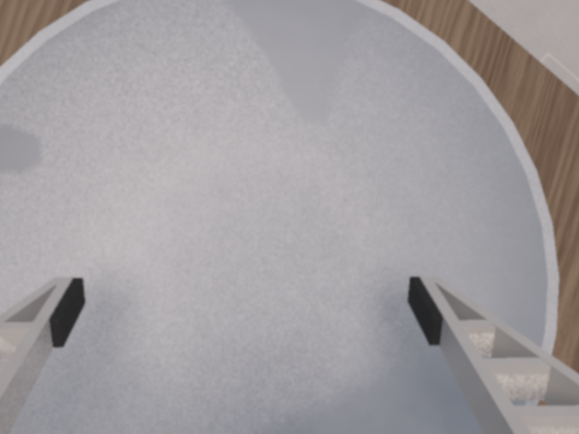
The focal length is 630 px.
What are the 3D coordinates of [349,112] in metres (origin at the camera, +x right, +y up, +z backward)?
(0.018, 0.032, -0.195)

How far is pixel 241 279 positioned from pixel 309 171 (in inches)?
1.60

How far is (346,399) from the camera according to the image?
0.195 meters

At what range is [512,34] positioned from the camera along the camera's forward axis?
21.6 cm

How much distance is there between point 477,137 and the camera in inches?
7.10

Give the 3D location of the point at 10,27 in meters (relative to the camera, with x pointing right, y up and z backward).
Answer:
(-0.090, 0.061, -0.200)

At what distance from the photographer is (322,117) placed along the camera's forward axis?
0.649ft

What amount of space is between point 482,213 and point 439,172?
17 mm

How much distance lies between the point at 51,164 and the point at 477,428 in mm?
141

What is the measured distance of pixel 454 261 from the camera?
0.192 meters

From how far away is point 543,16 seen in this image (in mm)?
218

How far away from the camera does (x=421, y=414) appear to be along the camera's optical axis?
0.186m

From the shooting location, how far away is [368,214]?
20.3 centimetres

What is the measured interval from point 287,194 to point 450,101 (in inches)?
2.22

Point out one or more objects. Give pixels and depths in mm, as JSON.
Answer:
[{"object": "bowl", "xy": [236, 244], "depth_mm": 198}]
